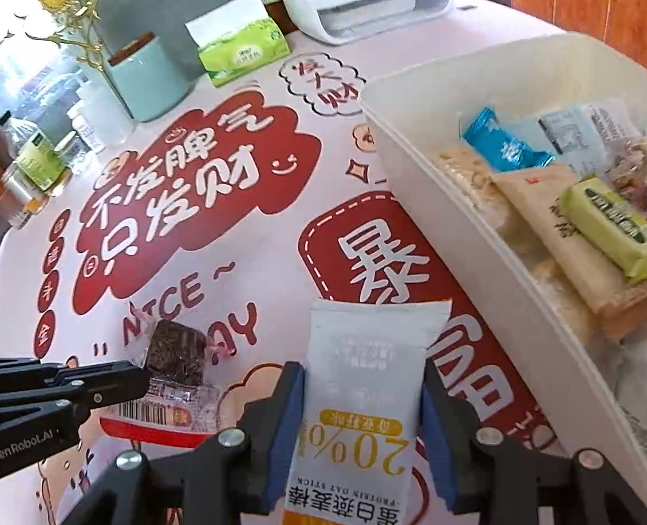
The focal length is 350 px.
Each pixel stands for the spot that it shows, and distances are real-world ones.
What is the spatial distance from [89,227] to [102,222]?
0.099 ft

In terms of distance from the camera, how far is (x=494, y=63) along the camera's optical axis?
0.690ft

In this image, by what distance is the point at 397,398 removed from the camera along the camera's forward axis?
10.2cm

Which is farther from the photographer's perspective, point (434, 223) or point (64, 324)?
point (64, 324)

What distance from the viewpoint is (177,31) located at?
498mm

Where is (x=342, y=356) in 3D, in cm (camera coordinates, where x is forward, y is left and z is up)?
(11.4, -0.6, -3.1)

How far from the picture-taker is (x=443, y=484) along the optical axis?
0.068 metres

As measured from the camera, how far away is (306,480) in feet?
0.324

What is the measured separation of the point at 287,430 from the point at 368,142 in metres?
0.275

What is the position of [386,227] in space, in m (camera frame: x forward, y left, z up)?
(0.250, -0.045, 0.026)

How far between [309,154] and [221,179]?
0.305ft

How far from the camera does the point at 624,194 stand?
0.521ft

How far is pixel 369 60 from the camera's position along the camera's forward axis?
1.325 feet

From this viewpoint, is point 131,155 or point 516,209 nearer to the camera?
point 516,209

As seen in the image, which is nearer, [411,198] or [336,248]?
[411,198]

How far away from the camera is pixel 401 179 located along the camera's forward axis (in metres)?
0.213

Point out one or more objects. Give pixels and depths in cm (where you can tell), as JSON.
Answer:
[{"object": "white bin", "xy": [472, 286]}, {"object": "mint canister", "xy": [146, 78], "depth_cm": 44.0}, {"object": "green tissue pack", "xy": [240, 49], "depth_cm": 44.4}]

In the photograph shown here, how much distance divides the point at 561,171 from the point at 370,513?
0.224 m
